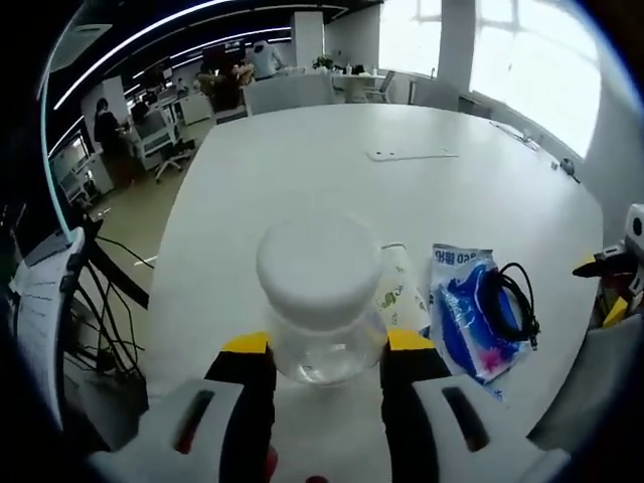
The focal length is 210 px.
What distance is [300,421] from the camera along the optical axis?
0.455 feet

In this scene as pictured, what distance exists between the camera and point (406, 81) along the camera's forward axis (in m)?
2.737

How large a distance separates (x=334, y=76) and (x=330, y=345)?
3492 mm

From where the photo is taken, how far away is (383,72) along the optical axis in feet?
10.323

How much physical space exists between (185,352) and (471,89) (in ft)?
10.880

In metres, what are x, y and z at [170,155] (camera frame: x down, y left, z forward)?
(-1.142, 2.131, 2.100)

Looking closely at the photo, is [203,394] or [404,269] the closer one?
[203,394]

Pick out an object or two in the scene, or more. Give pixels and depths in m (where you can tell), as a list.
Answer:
- paper cup (397, 287): 0.166 m
- blue packet (469, 323): 0.174 m
- black cable (512, 308)
- clear jar (322, 302)
- table (301, 160): 0.445 m

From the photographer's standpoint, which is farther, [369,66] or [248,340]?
[369,66]

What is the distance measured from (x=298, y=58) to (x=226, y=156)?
5423mm

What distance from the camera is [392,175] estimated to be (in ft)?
1.312

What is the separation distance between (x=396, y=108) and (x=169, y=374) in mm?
1187

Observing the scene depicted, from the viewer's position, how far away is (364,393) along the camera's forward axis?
6.17 inches

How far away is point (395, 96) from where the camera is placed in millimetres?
2979

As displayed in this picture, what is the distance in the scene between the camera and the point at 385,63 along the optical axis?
3.039 m

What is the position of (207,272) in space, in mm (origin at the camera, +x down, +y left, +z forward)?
(43, 162, 249)

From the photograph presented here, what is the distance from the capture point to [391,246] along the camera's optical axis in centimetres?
18.4

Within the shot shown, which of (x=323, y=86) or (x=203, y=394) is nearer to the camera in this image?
(x=203, y=394)
